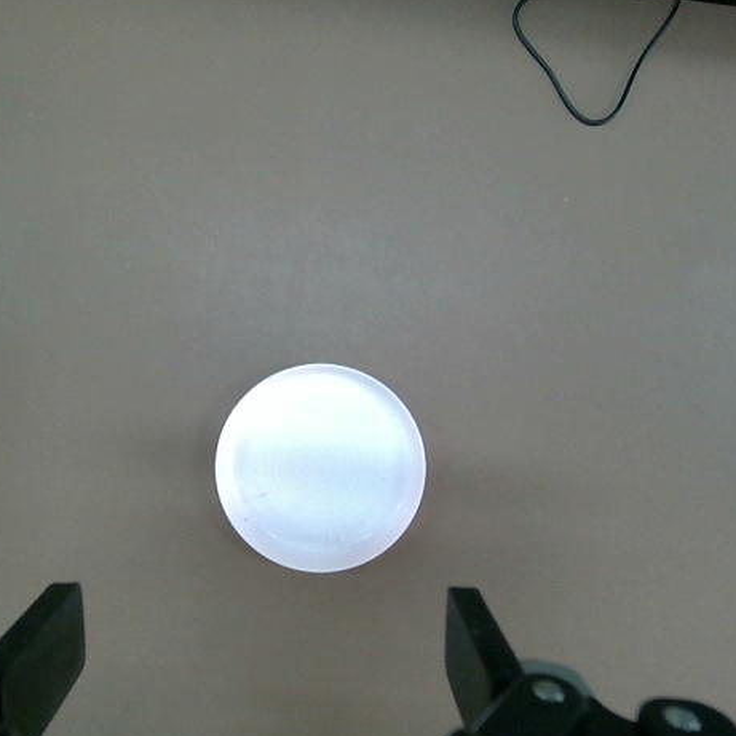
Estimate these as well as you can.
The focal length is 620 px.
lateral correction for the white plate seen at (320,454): Right.
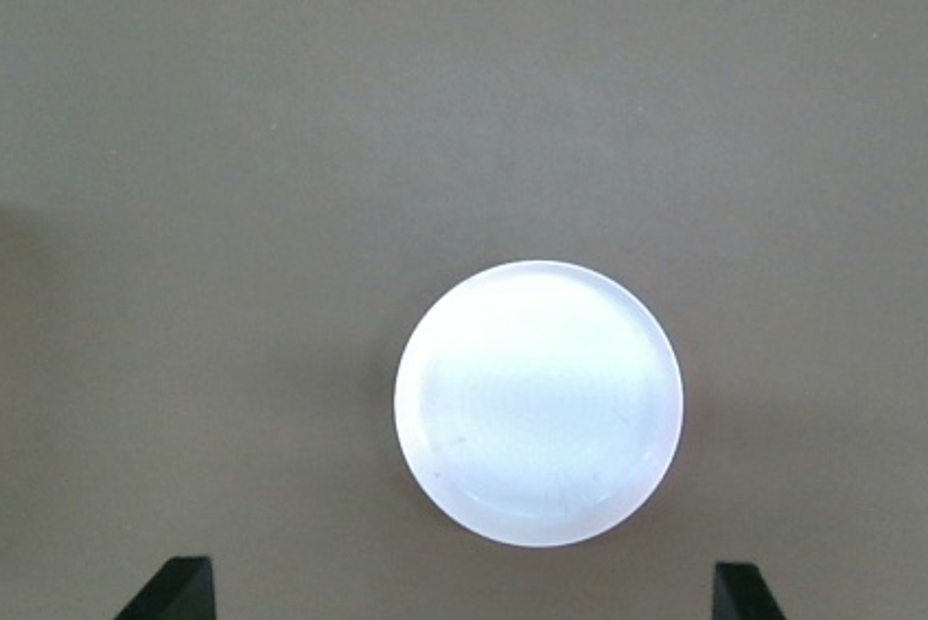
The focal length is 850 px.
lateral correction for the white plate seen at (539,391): Right.
